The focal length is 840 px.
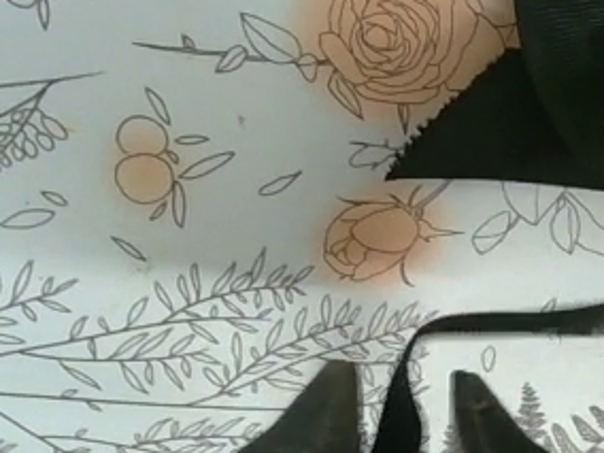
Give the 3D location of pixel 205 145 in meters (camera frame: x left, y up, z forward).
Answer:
(0.017, 0.015, 0.156)

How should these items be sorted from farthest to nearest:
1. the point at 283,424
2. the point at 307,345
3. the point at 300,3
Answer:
the point at 307,345 > the point at 300,3 > the point at 283,424

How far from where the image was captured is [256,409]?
177 mm

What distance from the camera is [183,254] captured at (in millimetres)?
163

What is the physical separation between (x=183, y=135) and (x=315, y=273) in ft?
0.122

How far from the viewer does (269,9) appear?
14.9 cm

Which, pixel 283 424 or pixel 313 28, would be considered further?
pixel 313 28

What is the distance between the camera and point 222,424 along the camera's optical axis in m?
0.177

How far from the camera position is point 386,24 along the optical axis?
15.1cm

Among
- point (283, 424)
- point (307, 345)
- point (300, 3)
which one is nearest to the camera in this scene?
point (283, 424)

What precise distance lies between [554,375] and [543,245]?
33 millimetres

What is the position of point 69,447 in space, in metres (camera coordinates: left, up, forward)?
(0.048, -0.046, 0.175)

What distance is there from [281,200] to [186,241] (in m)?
0.020

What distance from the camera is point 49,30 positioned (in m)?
0.146

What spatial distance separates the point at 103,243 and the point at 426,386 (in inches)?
2.91

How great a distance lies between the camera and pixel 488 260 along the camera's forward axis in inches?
6.70

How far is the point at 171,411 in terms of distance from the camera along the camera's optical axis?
0.175m

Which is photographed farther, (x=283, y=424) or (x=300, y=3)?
(x=300, y=3)

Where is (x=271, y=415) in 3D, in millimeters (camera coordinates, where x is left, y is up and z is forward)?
(6, -41, 178)

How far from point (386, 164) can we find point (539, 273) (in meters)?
0.042

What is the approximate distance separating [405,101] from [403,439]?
0.076 meters

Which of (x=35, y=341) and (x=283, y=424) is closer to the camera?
(x=283, y=424)

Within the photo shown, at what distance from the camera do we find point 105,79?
150 millimetres
